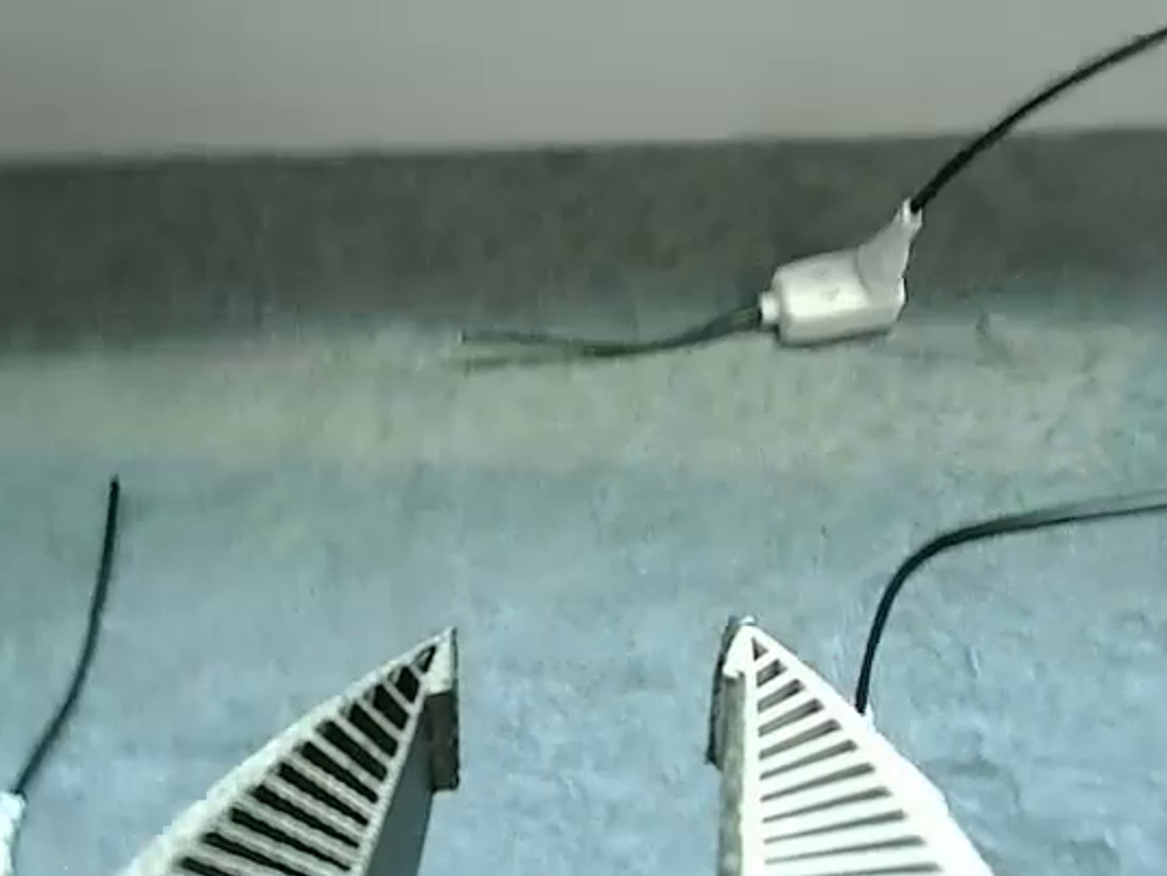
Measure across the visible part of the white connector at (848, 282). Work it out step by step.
Physical size: about 4.3 cm
Opposite edges: (833, 252), (874, 331)
Apparent size = sqrt((874 - 833)^2 + (331 - 252)^2) = 89 px
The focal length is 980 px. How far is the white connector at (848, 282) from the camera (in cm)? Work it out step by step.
Distance from the camera = focal length * physical size / apparent size = 980 * 4.3 / 89 = 47.3 cm
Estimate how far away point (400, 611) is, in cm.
43.7
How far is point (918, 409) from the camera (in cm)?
42.9
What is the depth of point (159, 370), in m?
0.533
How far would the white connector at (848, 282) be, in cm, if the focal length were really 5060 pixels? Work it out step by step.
Distance from the camera = focal length * physical size / apparent size = 5060 * 4.3 / 89 = 244.5 cm
